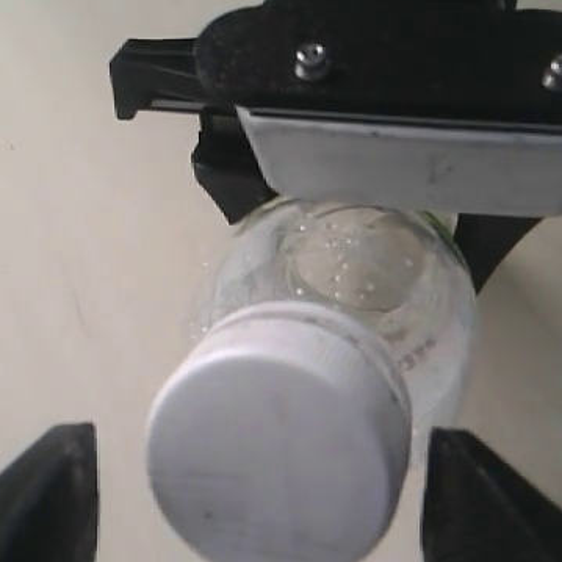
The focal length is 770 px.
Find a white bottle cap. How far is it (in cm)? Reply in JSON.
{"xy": [282, 423], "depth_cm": 11.2}
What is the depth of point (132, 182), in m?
0.430
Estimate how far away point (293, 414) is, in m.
0.112
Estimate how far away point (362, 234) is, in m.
0.165
